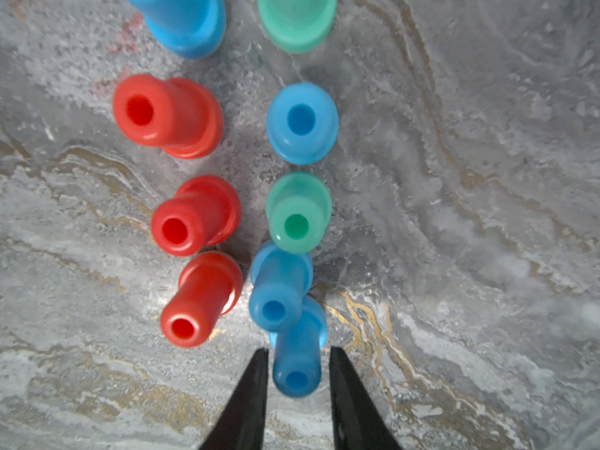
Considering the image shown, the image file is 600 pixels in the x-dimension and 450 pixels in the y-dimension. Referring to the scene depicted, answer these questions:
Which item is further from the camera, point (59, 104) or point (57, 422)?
point (57, 422)

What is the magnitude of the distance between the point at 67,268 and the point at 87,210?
0.102 feet

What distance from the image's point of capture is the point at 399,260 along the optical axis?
0.378ft

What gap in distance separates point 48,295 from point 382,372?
17.0cm

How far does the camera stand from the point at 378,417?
6.4 centimetres

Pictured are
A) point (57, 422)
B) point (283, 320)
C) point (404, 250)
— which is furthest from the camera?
point (57, 422)

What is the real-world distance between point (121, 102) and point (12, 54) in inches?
3.04

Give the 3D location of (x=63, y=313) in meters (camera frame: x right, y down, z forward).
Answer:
(-0.118, 0.041, 0.127)

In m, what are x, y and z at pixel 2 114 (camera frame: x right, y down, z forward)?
(-0.122, -0.042, 0.104)

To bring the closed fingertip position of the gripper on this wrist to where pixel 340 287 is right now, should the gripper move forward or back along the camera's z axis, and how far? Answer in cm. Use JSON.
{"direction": "forward", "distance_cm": 2.3}

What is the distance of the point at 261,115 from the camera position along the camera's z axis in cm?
10.1

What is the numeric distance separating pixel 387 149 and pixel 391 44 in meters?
0.036

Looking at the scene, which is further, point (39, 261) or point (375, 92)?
point (39, 261)

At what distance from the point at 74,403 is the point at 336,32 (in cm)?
21.7

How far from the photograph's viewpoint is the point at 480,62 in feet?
0.307

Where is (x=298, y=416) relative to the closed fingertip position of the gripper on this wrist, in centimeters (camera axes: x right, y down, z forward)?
(-0.2, 4.9, 4.4)

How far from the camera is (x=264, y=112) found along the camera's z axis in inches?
3.95

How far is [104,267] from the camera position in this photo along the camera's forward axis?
12.0 centimetres

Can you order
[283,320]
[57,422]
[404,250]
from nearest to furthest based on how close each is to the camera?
[283,320] < [404,250] < [57,422]

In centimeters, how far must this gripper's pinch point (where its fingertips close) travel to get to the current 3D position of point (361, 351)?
4.5

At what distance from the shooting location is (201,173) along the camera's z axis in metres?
0.107

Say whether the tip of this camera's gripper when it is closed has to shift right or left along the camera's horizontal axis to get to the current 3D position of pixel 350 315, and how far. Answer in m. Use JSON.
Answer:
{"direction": "right", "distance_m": 0.023}

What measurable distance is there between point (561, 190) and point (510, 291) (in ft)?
0.149

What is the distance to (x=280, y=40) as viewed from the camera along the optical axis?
0.084m

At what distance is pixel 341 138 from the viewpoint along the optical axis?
102 millimetres

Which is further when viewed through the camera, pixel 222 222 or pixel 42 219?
pixel 42 219

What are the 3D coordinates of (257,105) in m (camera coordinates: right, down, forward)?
(-0.017, -0.044, 0.100)
